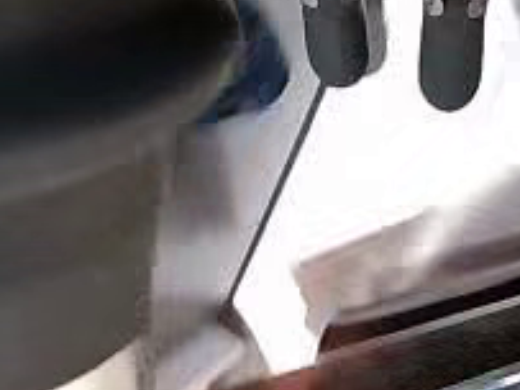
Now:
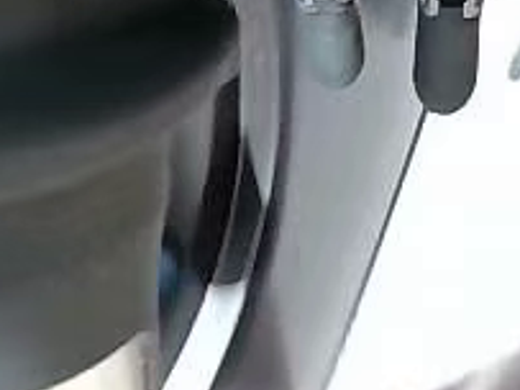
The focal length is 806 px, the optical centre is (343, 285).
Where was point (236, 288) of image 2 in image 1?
hidden
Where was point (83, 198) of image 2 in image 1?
on the gripper
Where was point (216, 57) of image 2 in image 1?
on the gripper
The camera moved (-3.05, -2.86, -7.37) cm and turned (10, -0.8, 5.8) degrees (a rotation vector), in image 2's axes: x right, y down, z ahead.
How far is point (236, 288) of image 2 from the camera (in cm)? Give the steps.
In image 1: hidden, so can't triangulate
Depth by eye ≈ 43.9 cm
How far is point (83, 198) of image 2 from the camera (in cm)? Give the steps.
In image 1: it moves with the camera, so can't triangulate
Depth by eye ≈ 6.7 cm
